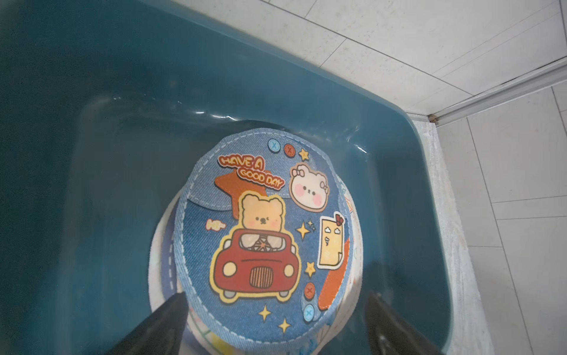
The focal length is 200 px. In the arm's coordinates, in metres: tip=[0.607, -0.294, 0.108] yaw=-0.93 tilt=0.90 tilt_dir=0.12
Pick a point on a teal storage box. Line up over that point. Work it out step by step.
Teal storage box: pixel (306, 80)
Going straight down, the gripper lands at: (236, 277)
Error right in the image: about 0.036 m
Error up in the image: about 0.142 m
Image right, in the arm's axes = (cos(yaw), sin(yaw)) = (cos(-0.93), sin(-0.93)) = (0.598, -0.802)
Image up, in the arm's axes = (-sin(yaw), cos(yaw)) = (0.802, 0.598)
Move = error right * image right + error up * image up = 0.036 * (0.598, -0.802) + 0.142 * (0.802, 0.598) = (0.135, 0.056) m
Goal = tip + move = (0.607, -0.294) + (0.135, 0.056) = (0.742, -0.238) m
Length of the move = sqrt(0.135^2 + 0.056^2) = 0.146 m
Lined up before moving (within 0.02 m)? 0.146 >= 0.02, so no
